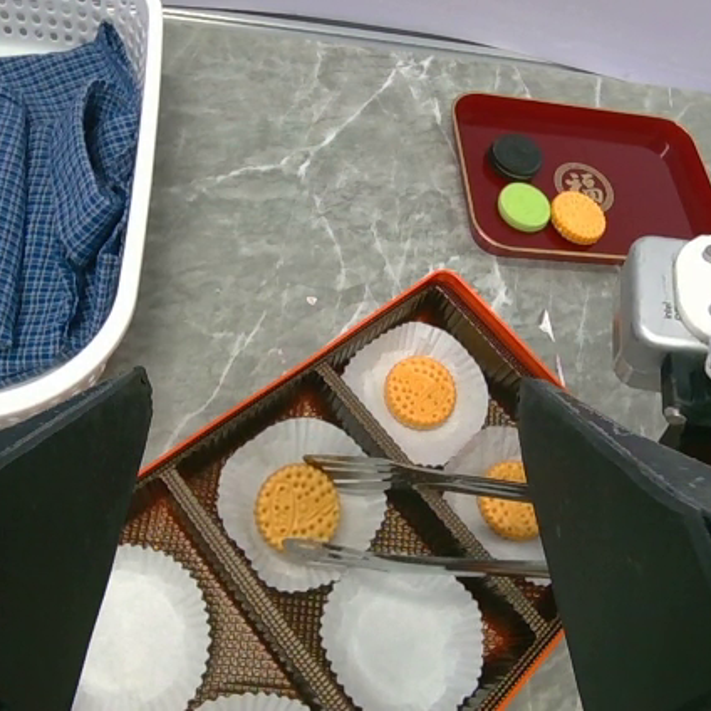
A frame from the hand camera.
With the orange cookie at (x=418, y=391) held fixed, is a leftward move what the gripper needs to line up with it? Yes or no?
No.
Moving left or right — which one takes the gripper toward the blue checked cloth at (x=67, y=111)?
left
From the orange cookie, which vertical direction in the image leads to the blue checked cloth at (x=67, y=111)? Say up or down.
up
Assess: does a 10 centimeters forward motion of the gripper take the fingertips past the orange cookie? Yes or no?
No.
